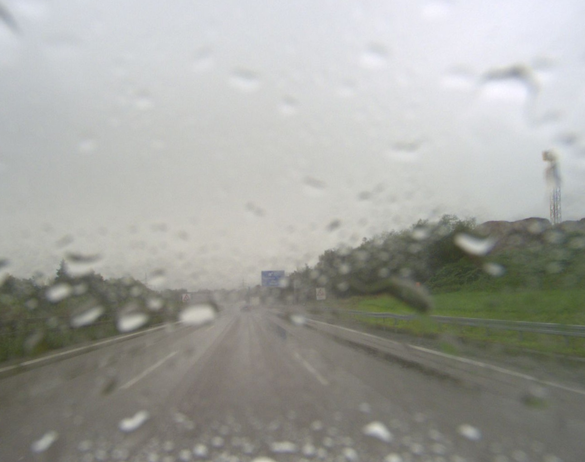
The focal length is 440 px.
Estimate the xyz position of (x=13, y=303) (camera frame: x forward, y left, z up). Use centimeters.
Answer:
(1306, 902, -225)

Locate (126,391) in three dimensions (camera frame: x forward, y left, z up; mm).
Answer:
(7133, 2934, -2760)

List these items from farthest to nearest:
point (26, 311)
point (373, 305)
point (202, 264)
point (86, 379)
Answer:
point (202, 264) → point (373, 305) → point (26, 311) → point (86, 379)

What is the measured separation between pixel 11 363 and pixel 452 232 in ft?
201

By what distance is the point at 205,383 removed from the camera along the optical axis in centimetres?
776

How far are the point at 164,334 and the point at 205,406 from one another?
192 ft

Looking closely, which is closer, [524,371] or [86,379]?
[86,379]

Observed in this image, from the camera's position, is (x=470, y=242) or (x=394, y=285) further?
(x=394, y=285)

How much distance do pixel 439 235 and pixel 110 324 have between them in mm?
53684

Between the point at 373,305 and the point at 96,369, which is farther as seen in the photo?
the point at 373,305

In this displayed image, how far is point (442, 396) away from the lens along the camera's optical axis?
6.73 metres

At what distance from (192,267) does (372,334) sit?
4752 cm

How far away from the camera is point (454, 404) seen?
633 cm

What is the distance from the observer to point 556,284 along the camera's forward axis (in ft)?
135

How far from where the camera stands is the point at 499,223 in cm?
7757

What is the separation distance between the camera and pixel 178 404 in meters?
6.15

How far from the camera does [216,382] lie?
8.01 m

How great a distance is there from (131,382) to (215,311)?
2218 inches

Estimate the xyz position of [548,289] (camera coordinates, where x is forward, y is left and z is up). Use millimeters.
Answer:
(40313, -21733, -5260)

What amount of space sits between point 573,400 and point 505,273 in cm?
4771

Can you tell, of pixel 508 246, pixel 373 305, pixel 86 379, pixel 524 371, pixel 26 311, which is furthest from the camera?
pixel 508 246

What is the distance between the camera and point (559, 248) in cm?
5196

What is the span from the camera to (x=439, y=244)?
2605 inches
